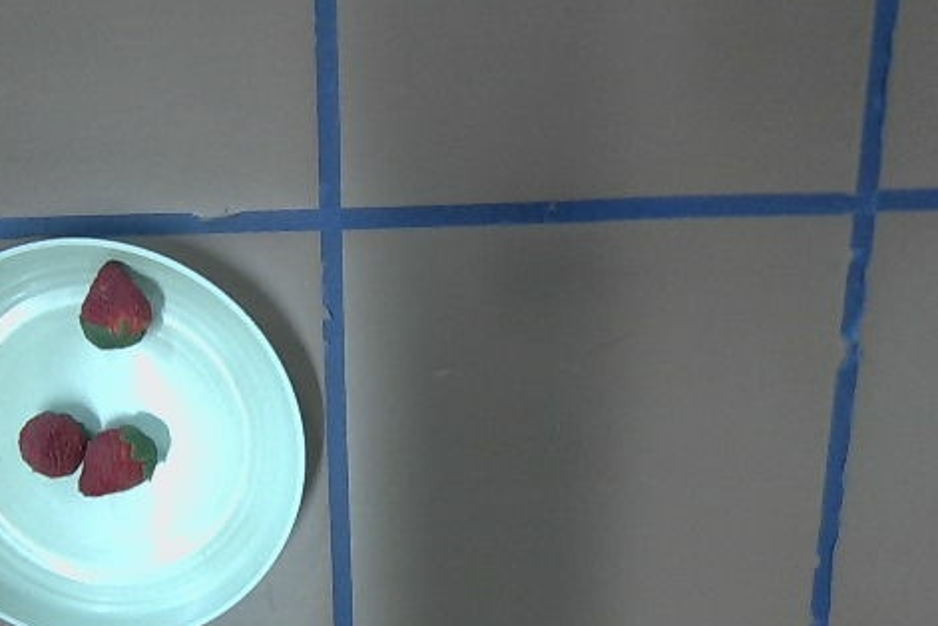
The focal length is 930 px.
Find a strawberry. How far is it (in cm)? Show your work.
Pixel: (112, 312)
Edge pixels: (93, 279), (132, 344)
Apparent span = sqrt((132 - 93)^2 + (344 - 279)^2) = 76 px
Actual span: about 3.2 cm
Distance = focal length * actual span / apparent span = 930 * 3.2 / 76 = 39.2 cm
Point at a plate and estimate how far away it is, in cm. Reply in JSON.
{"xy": [148, 561], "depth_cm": 46.1}
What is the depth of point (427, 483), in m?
0.453
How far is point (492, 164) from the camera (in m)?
0.414
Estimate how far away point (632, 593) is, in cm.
46.4
